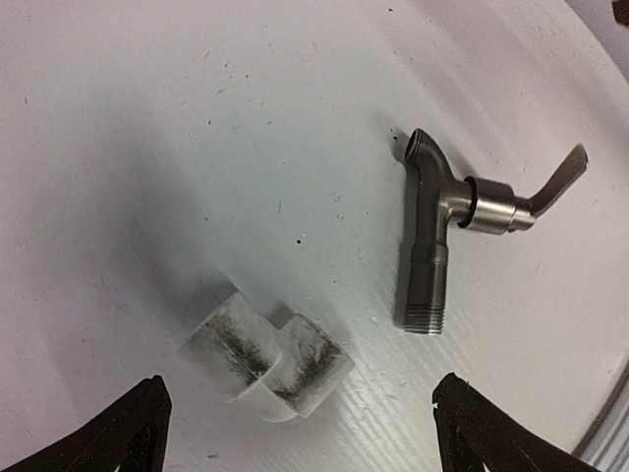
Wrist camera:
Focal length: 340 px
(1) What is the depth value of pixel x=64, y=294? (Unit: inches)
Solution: The depth is 5.4 in.
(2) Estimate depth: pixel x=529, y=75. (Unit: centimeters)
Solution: I'd say 22.3 cm.
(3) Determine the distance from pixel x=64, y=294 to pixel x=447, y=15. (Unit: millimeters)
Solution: Estimated: 330 mm.
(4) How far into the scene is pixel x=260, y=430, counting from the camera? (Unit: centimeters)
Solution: Somewhere near 13.9 cm.
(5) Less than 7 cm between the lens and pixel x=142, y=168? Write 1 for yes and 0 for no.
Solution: 0
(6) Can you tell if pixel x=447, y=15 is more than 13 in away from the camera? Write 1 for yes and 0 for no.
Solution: 0
